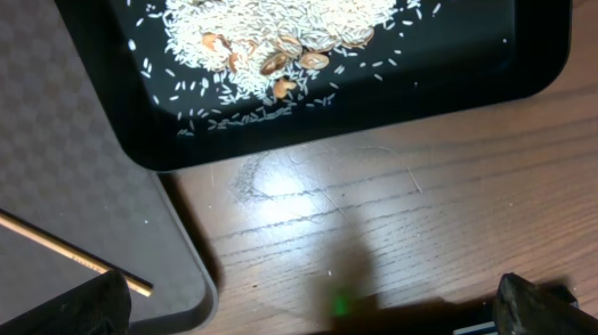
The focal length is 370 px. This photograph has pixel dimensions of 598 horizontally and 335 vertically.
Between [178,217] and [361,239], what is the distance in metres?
0.149

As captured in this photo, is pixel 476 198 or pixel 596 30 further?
pixel 476 198

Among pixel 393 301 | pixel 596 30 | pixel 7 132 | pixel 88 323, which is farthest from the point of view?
pixel 393 301

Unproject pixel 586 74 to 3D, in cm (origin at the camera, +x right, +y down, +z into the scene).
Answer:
(19.2, -6.2, 24.2)

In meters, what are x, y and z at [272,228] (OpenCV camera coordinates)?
(-0.022, 0.050, 0.306)

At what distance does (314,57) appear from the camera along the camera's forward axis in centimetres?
24.3

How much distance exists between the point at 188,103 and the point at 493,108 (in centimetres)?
21.4

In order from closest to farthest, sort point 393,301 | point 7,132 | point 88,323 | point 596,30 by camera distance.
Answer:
point 88,323
point 596,30
point 7,132
point 393,301

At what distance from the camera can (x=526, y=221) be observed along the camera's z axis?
0.953 feet

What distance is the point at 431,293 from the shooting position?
1.069 ft

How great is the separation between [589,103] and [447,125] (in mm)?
96

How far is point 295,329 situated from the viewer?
352 mm

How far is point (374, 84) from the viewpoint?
25.1 cm

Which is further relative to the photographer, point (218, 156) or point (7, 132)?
point (7, 132)

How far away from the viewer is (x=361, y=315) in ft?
1.117

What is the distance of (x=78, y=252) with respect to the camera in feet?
1.064

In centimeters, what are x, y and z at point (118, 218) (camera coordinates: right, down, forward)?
(-14.9, 4.2, 30.8)

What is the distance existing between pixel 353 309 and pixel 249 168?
0.544ft

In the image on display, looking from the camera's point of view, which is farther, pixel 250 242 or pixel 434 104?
pixel 250 242

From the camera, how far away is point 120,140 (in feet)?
0.782

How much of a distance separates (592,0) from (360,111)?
0.158 metres

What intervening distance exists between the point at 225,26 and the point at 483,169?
210 millimetres

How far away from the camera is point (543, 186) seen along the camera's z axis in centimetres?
27.7
